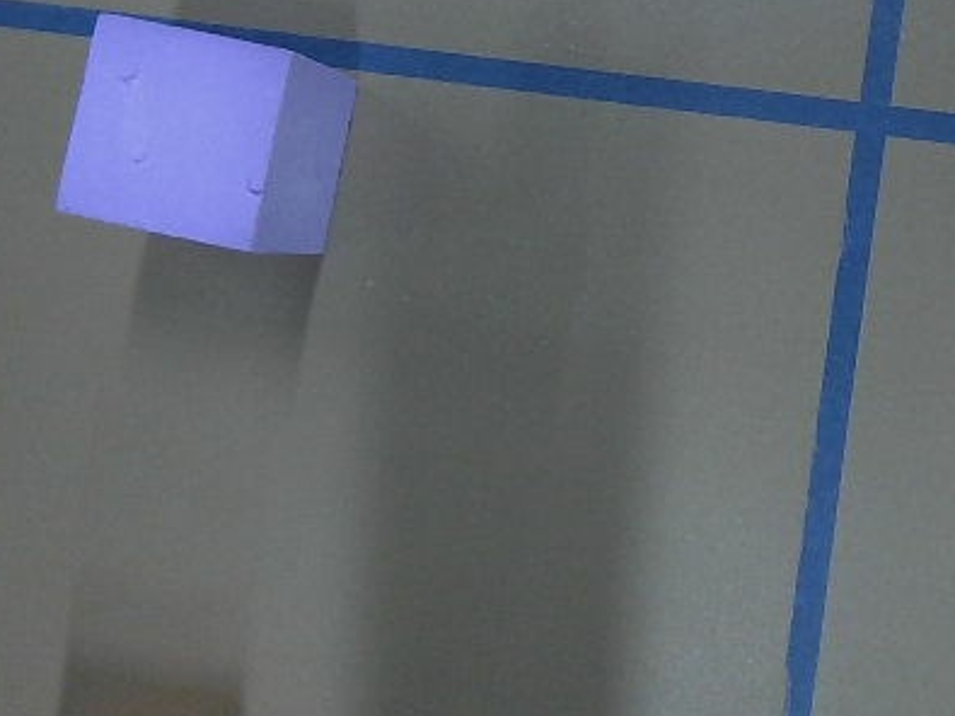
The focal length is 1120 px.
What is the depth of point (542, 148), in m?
0.375
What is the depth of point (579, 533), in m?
0.368
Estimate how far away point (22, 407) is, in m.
0.385
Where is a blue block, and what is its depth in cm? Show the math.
Location: (209, 139)
Endpoints: (77, 111), (340, 166)
Span in pixels = √((340 - 77)² + (166 - 111)²) = 269 px
Physical span ≈ 8.1 cm
Depth = focal length · physical span / span in pixels = 1120 · 8.1 / 269 = 33.7 cm
